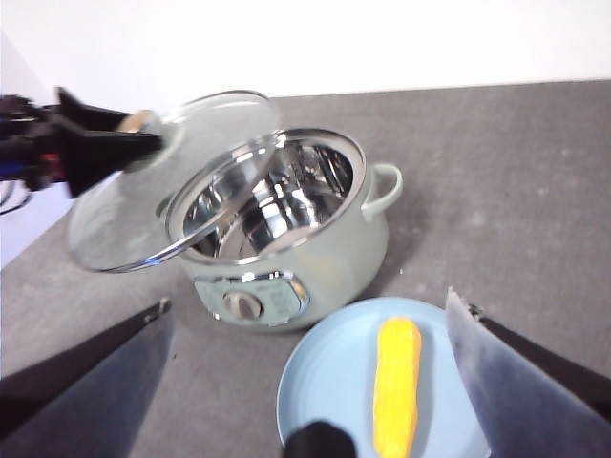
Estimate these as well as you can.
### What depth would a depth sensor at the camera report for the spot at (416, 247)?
20.8 inches.

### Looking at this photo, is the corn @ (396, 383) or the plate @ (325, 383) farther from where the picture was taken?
The plate.

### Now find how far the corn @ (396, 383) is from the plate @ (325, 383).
3.3 inches.

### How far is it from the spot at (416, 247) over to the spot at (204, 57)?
27.8 inches.

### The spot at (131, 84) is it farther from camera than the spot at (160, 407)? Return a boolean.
True

